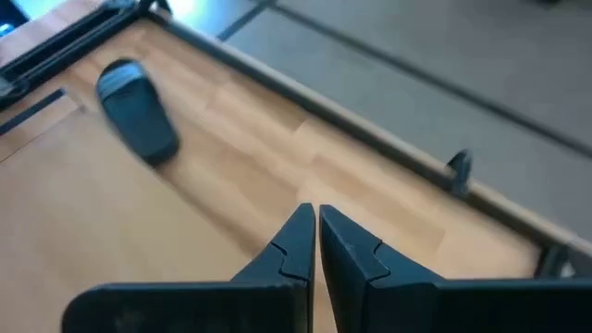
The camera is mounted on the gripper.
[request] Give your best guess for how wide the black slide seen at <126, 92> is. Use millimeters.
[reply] 83 millimeters
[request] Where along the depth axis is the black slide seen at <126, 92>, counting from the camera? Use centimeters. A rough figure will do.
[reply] 50 centimeters
